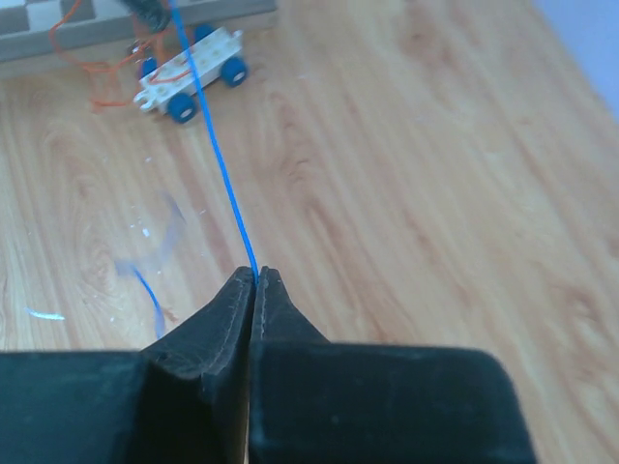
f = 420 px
Query: Compute the depth of the point at (x=267, y=199) in camera coordinates.
A. 31 in B. 127 in C. 15 in D. 63 in
Result: C
Query: Has the point at (x=505, y=242) got more than 30 in of space between it and the camera?
A. No B. Yes
Result: A
Query: Taking 12 in as the threshold, is the point at (x=518, y=111) beyond it from the camera?
A. Yes B. No
Result: A
Query: Which one's nearer, the point at (x=599, y=99) or the point at (x=61, y=380)?
A. the point at (x=599, y=99) B. the point at (x=61, y=380)
Result: B
Query: How far away does the point at (x=25, y=304) sit from the point where this was shot?
A. 13 in B. 6 in C. 1 in D. 3 in
Result: A
Query: Is the point at (x=381, y=255) less than 10 in out from the lens?
A. No B. Yes
Result: A
Query: So how far is the point at (x=61, y=380) from the point at (x=518, y=111)?
A. 35 in B. 20 in C. 62 in
Result: B
